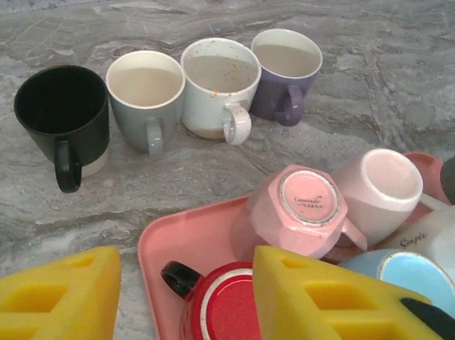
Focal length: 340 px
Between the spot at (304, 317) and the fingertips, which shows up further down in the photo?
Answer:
the spot at (304, 317)
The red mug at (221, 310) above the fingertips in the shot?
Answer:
no
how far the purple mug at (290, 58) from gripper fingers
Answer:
approx. 393 mm
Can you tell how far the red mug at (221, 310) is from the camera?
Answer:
approx. 239 mm
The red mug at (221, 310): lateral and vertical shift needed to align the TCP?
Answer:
right 26 mm, down 142 mm
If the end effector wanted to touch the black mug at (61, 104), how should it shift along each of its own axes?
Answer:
left 135 mm, down 54 mm, forward 275 mm
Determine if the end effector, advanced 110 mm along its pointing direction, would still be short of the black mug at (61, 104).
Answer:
yes
